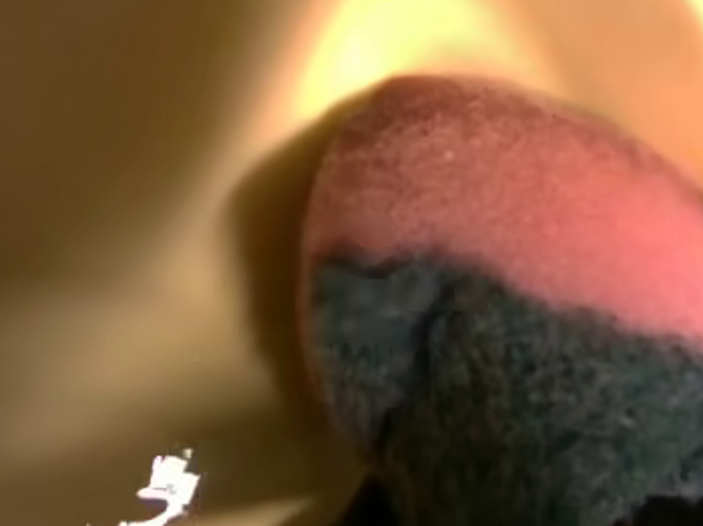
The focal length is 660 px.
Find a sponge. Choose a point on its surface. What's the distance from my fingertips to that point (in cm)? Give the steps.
Where the fingertips would meet: pixel (419, 487), depth: about 9.5 cm
Sponge: pixel (555, 354), depth: about 7.1 cm
Forward = object depth - fingertip depth = 7.1 - 9.5 = -2.4 cm
Right of the fingertips: about 1.5 cm
Down from the fingertips: about -2.3 cm
Distance = sqrt(forward^2 + right^2 + down^2) = sqrt((-2.4)^2 + 1.5^2 + (-2.3)^2) = 3.6 cm
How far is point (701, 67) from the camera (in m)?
0.085
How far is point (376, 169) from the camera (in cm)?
8.2
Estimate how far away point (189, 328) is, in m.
0.090
